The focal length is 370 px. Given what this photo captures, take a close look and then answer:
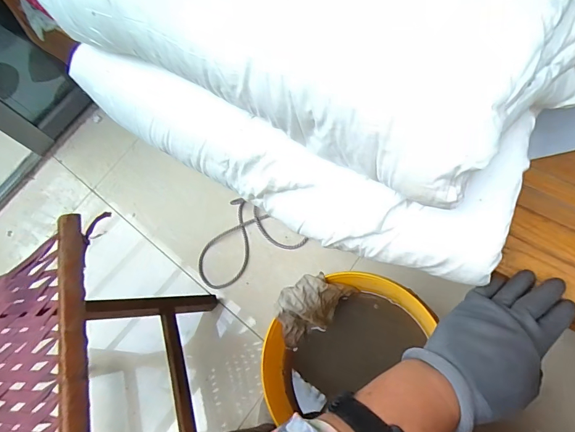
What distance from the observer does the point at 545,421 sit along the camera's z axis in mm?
619

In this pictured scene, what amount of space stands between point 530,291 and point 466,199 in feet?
0.424

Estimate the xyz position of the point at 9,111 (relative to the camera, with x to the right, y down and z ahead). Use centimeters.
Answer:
(-79.9, -30.0, 105.7)

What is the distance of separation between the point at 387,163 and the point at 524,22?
0.122 m

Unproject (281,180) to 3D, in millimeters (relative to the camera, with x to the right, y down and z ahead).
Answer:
(-7, -39, 408)

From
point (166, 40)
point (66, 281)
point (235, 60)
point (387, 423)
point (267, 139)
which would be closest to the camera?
point (387, 423)

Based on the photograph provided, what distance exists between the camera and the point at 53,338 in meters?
0.444

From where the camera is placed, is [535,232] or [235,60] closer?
[235,60]

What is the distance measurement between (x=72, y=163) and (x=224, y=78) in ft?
3.315

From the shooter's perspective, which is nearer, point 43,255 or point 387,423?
point 387,423

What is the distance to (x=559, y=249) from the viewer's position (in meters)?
0.396

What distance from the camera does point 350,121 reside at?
284mm

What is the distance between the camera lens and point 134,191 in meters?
1.078

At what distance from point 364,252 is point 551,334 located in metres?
0.181

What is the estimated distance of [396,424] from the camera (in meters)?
0.271

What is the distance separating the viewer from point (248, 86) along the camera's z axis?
1.055 ft

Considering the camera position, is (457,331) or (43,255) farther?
(43,255)

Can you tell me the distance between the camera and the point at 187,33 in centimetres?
32.8

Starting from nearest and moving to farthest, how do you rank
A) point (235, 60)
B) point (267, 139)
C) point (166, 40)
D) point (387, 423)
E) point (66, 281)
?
1. point (387, 423)
2. point (235, 60)
3. point (166, 40)
4. point (267, 139)
5. point (66, 281)

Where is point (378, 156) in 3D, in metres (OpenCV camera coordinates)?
(0.073, -0.048, 0.294)

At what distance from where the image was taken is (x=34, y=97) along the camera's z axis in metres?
1.062

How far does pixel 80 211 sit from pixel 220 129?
0.853m

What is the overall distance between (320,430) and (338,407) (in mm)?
25
